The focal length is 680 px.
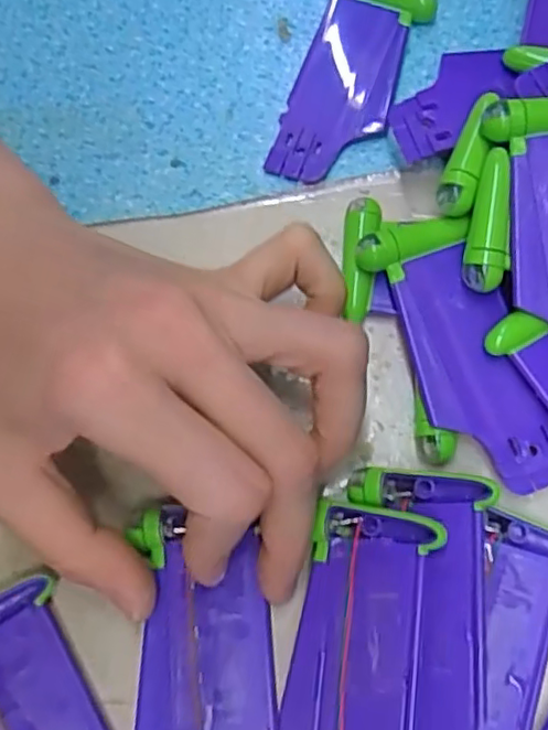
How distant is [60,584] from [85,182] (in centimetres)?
13.5

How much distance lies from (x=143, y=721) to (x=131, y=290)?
0.12 m

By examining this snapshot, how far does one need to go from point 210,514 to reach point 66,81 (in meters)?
0.18

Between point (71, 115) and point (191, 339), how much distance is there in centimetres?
13.3

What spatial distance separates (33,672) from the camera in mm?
206

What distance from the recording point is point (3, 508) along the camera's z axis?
18.9 cm

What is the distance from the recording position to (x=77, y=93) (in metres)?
0.26

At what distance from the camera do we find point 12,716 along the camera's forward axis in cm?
20.2

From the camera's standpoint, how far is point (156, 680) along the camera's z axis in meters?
0.20

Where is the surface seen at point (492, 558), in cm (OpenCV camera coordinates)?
(6.6, 5.6, 20.0)

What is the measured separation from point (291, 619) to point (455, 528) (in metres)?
0.06

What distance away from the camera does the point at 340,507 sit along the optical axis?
0.20 metres

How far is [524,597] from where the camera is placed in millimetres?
195

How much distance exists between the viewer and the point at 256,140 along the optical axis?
0.806ft

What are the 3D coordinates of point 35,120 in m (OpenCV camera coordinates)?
(-0.088, -0.093, 0.258)

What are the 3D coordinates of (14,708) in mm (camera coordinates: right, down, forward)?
(-69, 93, 202)

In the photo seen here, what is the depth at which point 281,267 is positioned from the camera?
0.645ft

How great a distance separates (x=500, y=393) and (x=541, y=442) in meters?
0.02
